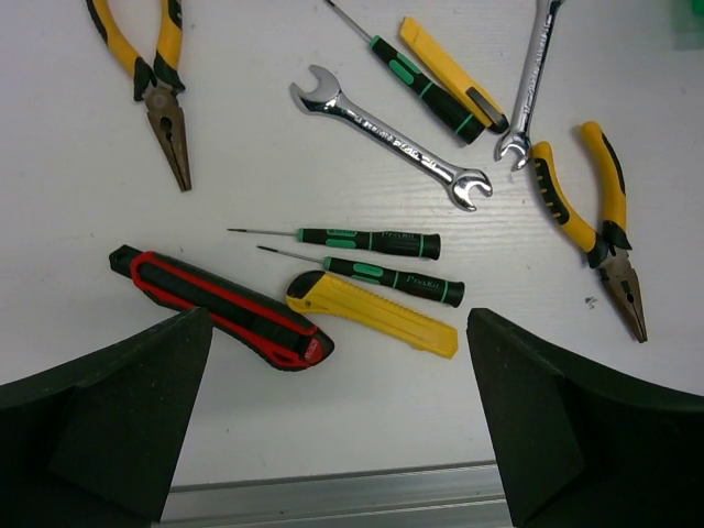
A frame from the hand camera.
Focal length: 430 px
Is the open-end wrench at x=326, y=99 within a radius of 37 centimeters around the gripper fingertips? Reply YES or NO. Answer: YES
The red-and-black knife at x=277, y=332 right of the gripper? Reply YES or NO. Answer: NO
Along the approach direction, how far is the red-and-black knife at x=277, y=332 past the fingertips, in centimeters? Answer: 6.7 centimeters along the approach axis.
